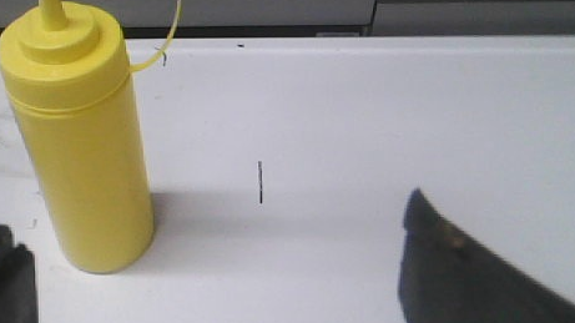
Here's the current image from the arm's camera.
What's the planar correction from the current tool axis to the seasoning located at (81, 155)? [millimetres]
It's 64 mm to the left and 66 mm down in the gripper's frame.

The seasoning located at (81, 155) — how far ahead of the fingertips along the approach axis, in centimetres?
Close to 18.2 cm.

